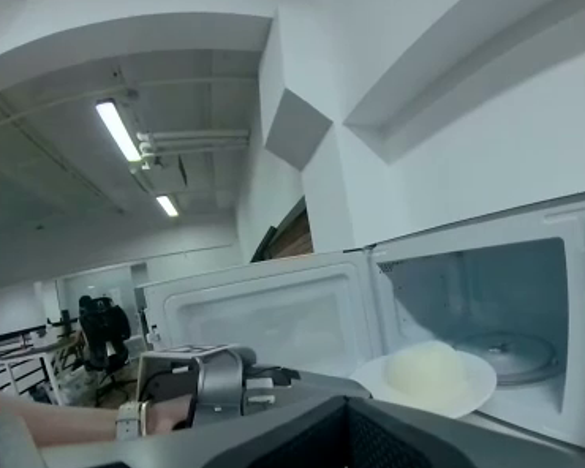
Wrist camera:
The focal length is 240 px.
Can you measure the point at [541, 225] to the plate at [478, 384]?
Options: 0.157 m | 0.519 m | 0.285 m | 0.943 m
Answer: 0.157 m
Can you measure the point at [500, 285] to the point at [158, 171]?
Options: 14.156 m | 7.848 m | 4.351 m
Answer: 4.351 m
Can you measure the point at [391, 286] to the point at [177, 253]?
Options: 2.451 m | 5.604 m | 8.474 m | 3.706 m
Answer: 5.604 m
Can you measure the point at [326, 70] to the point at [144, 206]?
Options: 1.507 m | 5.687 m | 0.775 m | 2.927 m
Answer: 5.687 m
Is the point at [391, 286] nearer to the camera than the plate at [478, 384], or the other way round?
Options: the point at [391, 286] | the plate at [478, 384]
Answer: the plate at [478, 384]
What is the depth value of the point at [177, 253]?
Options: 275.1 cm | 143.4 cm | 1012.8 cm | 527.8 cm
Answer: 527.8 cm
